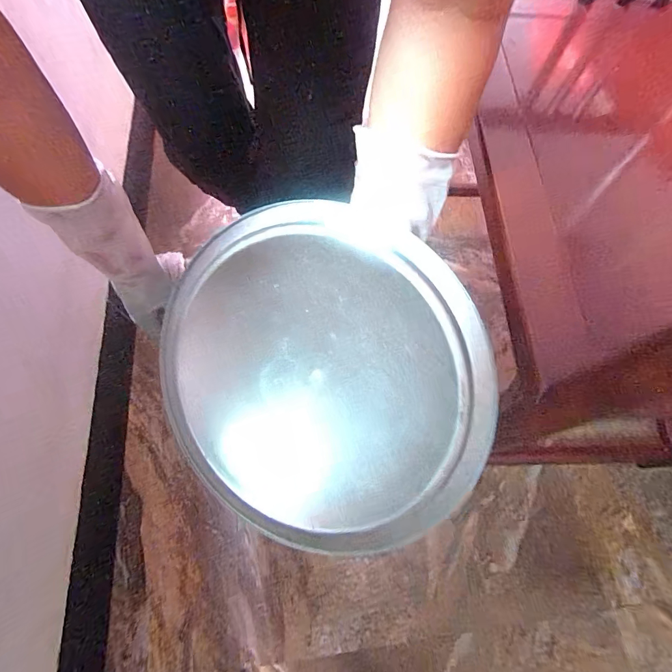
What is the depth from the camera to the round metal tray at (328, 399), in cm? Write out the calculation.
Edge pixels: (328, 201), (328, 554)
Real span across the view ≈ 28.5 cm
Apparent span = 554 - 201 = 353 px
Focal length ≈ 370 px
Distance from the camera = focal length · real span / apparent span = 370 · 28.5 / 353 = 29.9 cm
